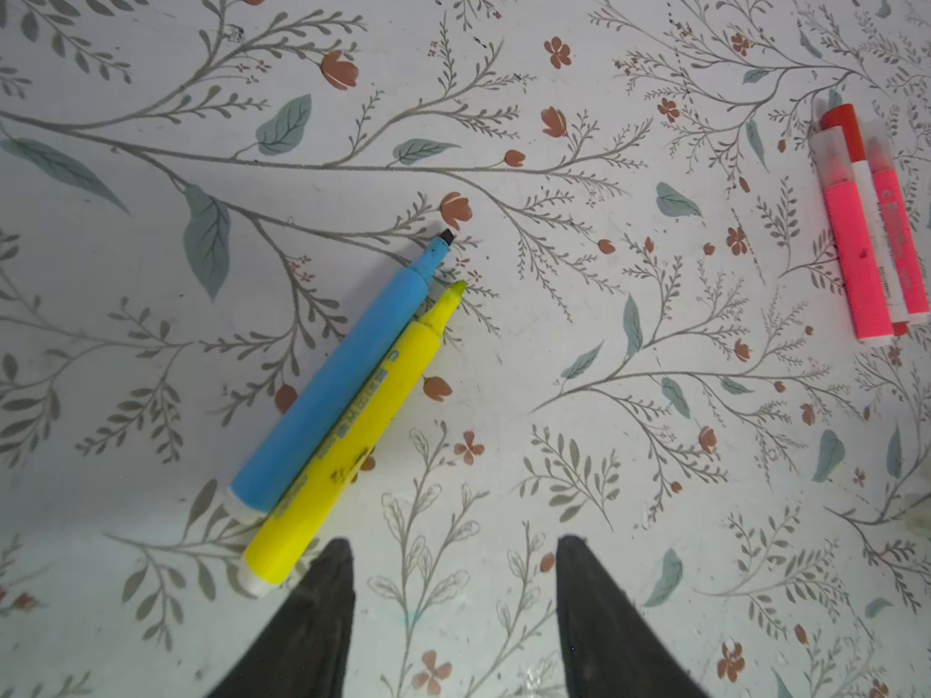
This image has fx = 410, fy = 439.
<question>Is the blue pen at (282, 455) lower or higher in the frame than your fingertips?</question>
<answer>higher</answer>
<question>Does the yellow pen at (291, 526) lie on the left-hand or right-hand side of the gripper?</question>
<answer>left</answer>
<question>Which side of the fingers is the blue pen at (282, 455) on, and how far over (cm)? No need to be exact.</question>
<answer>6 to the left</answer>
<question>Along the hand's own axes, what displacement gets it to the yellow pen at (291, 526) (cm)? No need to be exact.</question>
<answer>5 to the left / 3 down / 3 forward</answer>
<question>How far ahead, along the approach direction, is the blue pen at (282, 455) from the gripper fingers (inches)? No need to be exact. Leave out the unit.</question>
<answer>2</answer>
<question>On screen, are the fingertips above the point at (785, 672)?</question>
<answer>yes</answer>
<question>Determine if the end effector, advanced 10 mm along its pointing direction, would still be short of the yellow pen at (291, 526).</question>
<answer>yes</answer>
